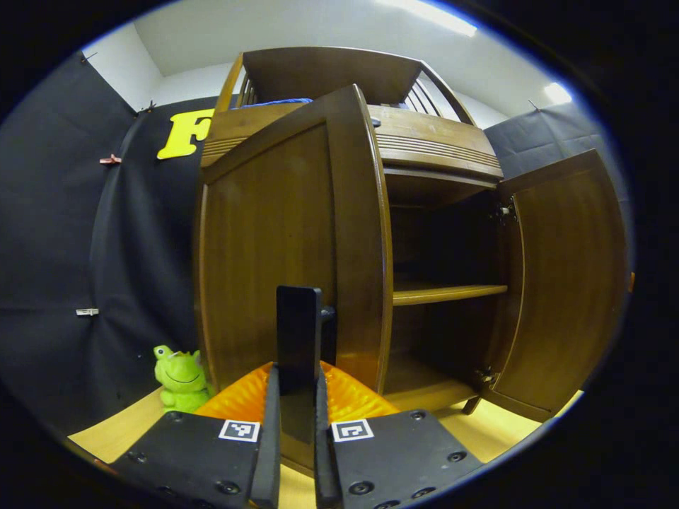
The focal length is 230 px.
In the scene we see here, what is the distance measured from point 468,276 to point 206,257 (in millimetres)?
559

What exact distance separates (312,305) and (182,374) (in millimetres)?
479

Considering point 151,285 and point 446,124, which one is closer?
point 446,124

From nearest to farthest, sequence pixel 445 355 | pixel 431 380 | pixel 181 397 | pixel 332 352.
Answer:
pixel 332 352 < pixel 181 397 < pixel 431 380 < pixel 445 355

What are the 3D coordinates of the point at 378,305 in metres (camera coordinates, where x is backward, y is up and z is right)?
(-0.145, -0.038, 0.027)

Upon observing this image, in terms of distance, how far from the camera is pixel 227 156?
254mm

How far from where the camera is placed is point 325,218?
0.556ft

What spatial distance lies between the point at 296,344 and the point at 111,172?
3.615 feet

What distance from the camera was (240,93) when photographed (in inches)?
17.69

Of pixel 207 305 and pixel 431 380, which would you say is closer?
pixel 207 305

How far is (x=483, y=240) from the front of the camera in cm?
44.1

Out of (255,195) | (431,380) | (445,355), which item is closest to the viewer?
(255,195)

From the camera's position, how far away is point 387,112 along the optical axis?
34.4cm

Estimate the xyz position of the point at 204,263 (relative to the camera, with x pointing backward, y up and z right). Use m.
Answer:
(-0.284, -0.014, -0.194)

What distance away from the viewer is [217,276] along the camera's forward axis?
0.26 metres

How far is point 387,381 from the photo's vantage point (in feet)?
1.61

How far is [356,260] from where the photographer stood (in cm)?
15.4

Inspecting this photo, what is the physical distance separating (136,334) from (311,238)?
0.95 m

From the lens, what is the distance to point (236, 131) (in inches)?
12.05

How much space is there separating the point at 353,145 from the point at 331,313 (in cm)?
14.1

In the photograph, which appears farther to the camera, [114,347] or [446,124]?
[114,347]

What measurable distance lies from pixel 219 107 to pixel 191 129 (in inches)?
23.71

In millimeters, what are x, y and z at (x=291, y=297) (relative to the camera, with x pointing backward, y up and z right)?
(-120, -27, -26)
